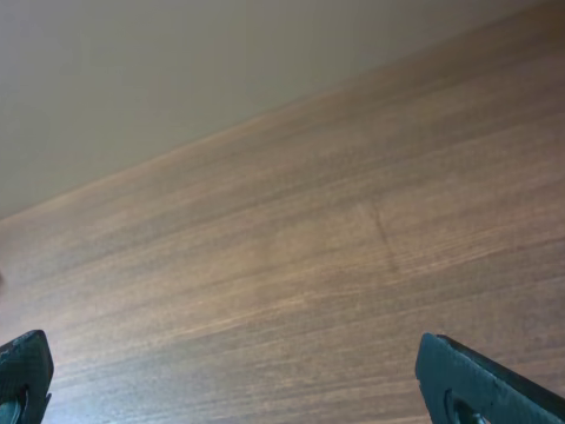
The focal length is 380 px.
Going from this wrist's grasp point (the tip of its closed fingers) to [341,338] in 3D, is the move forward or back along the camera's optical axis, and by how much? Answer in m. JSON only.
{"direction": "forward", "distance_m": 0.177}

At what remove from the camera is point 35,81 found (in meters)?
0.521

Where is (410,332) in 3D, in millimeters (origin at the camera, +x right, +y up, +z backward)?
(83, -79, -261)

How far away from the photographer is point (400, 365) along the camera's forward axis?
246 millimetres

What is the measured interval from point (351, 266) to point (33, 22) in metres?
0.515

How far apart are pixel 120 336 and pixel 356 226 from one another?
9.35 inches

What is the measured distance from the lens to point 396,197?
36.3 cm

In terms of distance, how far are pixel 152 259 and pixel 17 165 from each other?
0.379 meters

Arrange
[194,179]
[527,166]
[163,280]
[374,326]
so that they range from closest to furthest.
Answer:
[374,326], [527,166], [163,280], [194,179]

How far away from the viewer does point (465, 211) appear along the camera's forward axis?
1.062ft

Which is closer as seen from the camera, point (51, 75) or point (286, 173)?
point (286, 173)

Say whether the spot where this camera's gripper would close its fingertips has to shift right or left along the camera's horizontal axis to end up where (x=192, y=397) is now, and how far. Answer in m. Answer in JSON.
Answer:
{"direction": "left", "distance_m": 0.055}

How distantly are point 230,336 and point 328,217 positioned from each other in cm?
14.5

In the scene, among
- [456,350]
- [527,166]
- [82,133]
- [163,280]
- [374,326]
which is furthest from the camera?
[82,133]

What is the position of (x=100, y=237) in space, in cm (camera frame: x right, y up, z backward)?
(-24.1, -3.4, -48.3)

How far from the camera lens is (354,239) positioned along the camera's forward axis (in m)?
0.339

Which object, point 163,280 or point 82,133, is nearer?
point 163,280

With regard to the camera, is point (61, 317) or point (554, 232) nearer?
point (554, 232)

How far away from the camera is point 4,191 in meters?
0.622

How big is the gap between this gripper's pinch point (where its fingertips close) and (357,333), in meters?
0.193

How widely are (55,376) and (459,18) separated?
0.659 m

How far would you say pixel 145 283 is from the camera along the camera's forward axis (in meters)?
0.384

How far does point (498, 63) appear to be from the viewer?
0.481 m

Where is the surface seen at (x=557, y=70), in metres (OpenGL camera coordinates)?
(0.287, 0.149, -0.430)

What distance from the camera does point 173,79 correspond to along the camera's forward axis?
550 mm

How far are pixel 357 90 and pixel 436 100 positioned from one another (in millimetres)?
121

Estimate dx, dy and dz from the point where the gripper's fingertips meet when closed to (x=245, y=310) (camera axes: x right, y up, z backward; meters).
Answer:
(-0.021, -0.047, -0.223)
